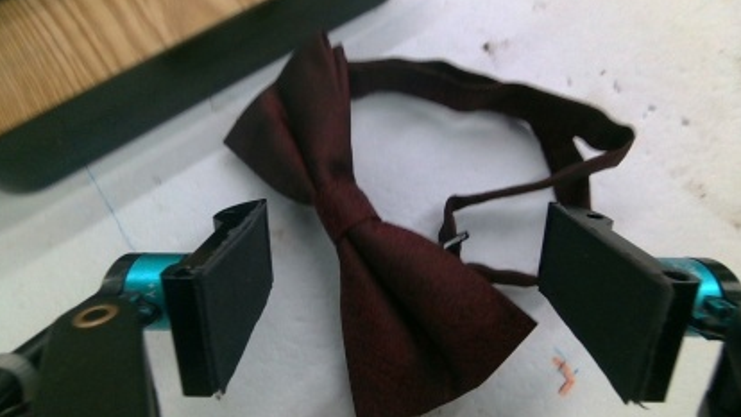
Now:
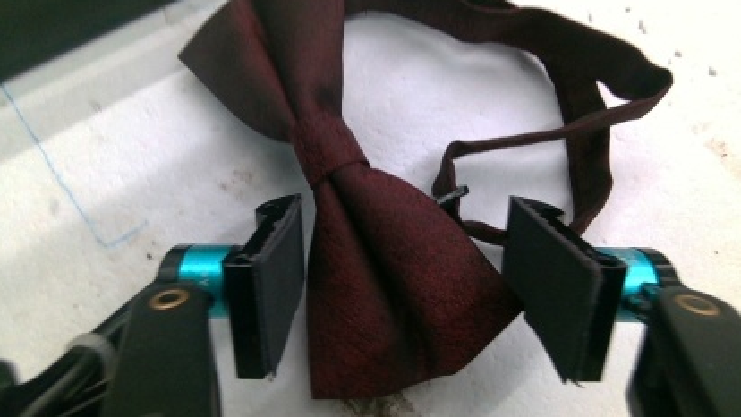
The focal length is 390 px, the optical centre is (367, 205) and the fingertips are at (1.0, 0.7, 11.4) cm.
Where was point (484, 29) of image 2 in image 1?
[474, 100]
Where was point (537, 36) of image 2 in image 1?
[519, 104]
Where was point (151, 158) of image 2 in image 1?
[200, 221]
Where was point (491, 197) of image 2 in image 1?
[488, 243]
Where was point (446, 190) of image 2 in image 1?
[449, 237]
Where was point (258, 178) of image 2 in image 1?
[287, 235]
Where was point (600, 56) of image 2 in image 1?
[573, 118]
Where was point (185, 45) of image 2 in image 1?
[228, 131]
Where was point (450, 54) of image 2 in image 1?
[446, 121]
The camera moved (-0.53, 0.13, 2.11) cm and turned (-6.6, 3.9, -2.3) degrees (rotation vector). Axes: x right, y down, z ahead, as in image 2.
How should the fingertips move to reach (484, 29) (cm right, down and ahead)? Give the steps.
Match in image 1: (474, 100)
Lens distortion: small
With the camera's turn undone = (474, 100) rotated by (6.6, -3.9, 2.3) degrees = (454, 56)
Parallax in x = 454 − 484 = -30 px
Pixels from centre = 454 − 367 = 87 px
Depth = (focal length × move right − pixels from centre × move ahead) / parallax = (390 × (-0.53) − 87 × 2.11) / (-30) = (-206.7 − 183.57) / (-30) = -390.27 / (-30) = 13.0 cm
Right of the camera = (x − centre x) × depth / focal length = (484 − 367) × 13.0 / 390 = 3.9 cm
Down from the camera = (y − centre y) × depth / focal length = (29 − 205) × 13.0 / 390 = -5.9 cm
Offset = (right, down, depth) − fingertips = (3.9, -5.9, 13.0) − (1.0, 0.7, 11.4) = (2.9, -6.6, 1.6) cm
Between the fingers? no
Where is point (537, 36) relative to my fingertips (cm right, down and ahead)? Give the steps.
Match in image 1: (519, 104)
Lens distortion: small
With the camera's turn undone = (519, 104) rotated by (6.6, -3.9, 2.3) degrees = (499, 63)
Parallax in x = 499 − 537 = -38 px
Pixels from centre = 499 − 367 = 132 px
Depth = (focal length × move right − pixels from centre × move ahead) / parallax = (390 × (-0.53) − 132 × 2.11) / (-38) = (-206.7 − 278.52) / (-38) = -485.22 / (-38) = 12.8 cm
Right of the camera = (x − centre x) × depth / focal length = (537 − 367) × 12.8 / 390 = 5.6 cm
Down from the camera = (y − centre y) × depth / focal length = (36 − 205) × 12.8 / 390 = -5.5 cm
Offset = (right, down, depth) − fingertips = (5.6, -5.5, 12.8) − (1.0, 0.7, 11.4) = (4.6, -6.2, 1.4) cm
Between the fingers? no
